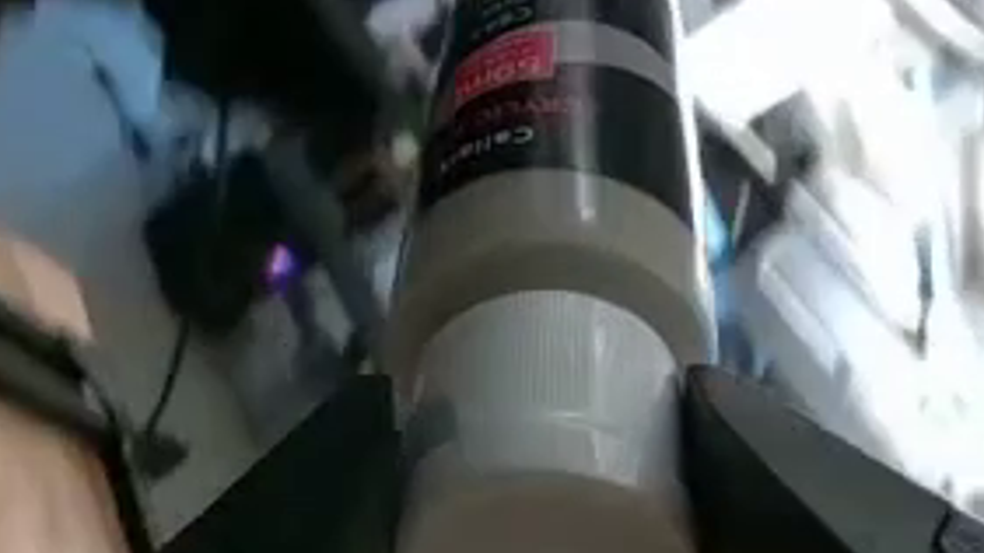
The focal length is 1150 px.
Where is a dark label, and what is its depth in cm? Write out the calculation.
Pixel: (583, 120)
Edges: (436, 129), (684, 145)
Size in pixels = sqrt((684 - 436)^2 + (145 - 129)^2) = 249 px
Actual size ≈ 2.8 cm
Depth = focal length * actual size / size in pixels = 1150 * 2.8 / 249 = 12.9 cm
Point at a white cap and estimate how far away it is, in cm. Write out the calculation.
Pixel: (544, 551)
Edges: (418, 472), (677, 472)
Size in pixels = 677 - 418 = 259 px
Actual size ≈ 2.1 cm
Depth = focal length * actual size / size in pixels = 1150 * 2.1 / 259 = 9.3 cm
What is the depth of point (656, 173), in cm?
12.3
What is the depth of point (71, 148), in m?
3.823
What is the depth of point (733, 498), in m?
0.095
